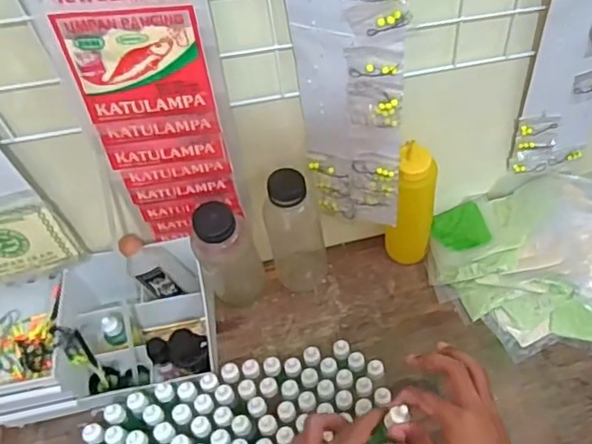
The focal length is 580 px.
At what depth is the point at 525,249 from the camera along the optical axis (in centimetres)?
70.1

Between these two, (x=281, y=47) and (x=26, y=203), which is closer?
(x=281, y=47)

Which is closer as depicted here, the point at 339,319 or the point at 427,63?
the point at 427,63

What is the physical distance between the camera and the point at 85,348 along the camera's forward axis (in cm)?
70.6

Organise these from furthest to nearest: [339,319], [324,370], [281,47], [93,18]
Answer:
[339,319] → [324,370] → [281,47] → [93,18]

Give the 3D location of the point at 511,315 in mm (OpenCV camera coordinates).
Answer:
(272, 118, 698)

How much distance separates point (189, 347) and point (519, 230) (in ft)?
1.374

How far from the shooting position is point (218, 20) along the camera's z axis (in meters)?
0.506

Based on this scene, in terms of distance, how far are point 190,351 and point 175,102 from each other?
11.08 inches

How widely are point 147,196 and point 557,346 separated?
0.502m

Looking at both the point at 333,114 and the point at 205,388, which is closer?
the point at 333,114

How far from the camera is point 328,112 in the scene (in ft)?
1.859

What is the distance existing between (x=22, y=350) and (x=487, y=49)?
0.581 metres

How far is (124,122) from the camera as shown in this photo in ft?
1.736

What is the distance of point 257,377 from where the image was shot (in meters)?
0.664

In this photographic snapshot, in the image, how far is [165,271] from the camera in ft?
2.329

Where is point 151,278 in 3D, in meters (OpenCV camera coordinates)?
(-0.156, 0.063, 0.710)

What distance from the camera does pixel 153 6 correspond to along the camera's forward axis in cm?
45.4

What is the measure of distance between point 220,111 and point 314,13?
0.424 ft

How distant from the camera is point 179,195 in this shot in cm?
62.7

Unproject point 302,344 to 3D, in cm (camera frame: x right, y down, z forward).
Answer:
(1.4, 14.8, 72.3)

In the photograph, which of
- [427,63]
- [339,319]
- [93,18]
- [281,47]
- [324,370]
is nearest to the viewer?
[93,18]

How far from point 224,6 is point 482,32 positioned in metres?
0.277
